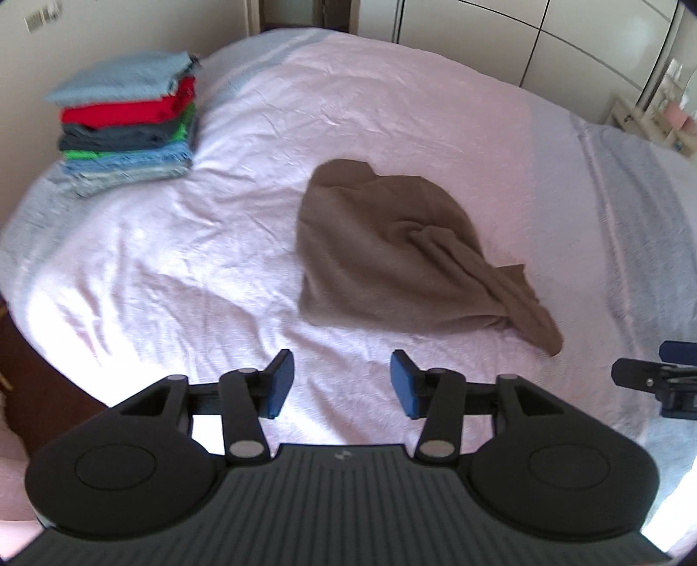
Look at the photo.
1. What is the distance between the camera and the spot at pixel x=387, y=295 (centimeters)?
Approximately 45.7 cm.
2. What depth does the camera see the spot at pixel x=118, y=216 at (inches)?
Depth: 19.8 in.
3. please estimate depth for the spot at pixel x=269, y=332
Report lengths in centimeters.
About 42.9 cm from the camera.
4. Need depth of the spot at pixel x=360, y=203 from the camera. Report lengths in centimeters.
The camera is 56.7 cm from the spot at pixel x=360, y=203.
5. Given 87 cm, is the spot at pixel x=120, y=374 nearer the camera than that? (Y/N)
Y
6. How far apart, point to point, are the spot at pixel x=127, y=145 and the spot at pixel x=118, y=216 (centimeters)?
I'd say 14.2 cm.
